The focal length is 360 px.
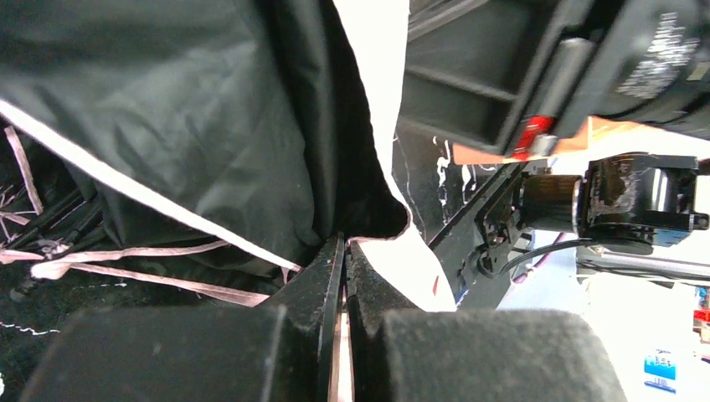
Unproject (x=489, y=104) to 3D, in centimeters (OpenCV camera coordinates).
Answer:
(6.0, -4.3, 15.3)

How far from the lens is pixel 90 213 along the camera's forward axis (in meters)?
0.126

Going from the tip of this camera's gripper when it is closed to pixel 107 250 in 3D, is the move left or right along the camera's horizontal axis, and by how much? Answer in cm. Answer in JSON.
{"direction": "left", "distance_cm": 8.5}

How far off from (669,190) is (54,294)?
0.406m

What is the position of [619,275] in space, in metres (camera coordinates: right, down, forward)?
(0.484, 0.126, 0.640)

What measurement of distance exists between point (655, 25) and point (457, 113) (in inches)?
2.96

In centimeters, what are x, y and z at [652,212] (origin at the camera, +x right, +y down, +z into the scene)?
(25.3, 0.7, 29.7)

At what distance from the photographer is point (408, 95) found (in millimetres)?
152

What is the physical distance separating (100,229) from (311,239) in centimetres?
7.7

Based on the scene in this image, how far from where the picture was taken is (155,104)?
116 mm

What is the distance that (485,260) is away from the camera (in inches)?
14.08

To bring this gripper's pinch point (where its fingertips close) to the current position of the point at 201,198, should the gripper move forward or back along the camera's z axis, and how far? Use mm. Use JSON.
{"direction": "back", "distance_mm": 23}

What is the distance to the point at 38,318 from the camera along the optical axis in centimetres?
11.7

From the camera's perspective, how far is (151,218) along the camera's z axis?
0.134 meters

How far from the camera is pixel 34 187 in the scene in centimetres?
11.5

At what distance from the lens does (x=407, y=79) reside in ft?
0.490

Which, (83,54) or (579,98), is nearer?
(83,54)

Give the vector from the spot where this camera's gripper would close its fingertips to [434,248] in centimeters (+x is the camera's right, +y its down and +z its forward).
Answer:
(7.3, 1.8, 14.7)

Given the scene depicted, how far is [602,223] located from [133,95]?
0.370 m

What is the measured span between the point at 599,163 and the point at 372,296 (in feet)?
1.163

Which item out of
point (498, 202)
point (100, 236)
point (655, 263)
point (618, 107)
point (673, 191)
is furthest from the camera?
point (655, 263)

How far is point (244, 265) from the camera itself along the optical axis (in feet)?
0.532

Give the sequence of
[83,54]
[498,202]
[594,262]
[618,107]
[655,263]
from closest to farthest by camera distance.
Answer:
[83,54]
[618,107]
[498,202]
[655,263]
[594,262]

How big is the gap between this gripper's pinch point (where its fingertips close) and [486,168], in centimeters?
25.7

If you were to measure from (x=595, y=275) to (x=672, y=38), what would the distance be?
2.198ft

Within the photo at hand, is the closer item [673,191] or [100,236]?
[100,236]

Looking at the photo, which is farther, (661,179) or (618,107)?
(661,179)
